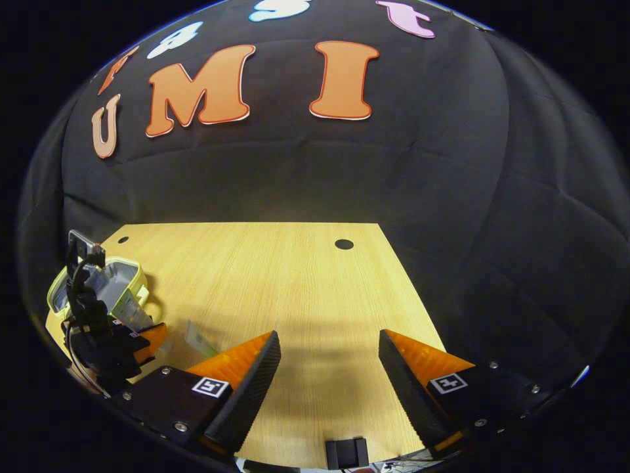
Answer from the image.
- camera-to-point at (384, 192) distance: 64.3 cm.
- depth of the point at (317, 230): 67.5 cm.
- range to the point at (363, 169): 59.1 cm.
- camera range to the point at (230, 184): 61.5 cm.
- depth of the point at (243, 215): 69.7 cm.
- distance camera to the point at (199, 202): 65.3 cm.
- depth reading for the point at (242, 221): 71.5 cm.
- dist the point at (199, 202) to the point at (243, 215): 17.2 cm.
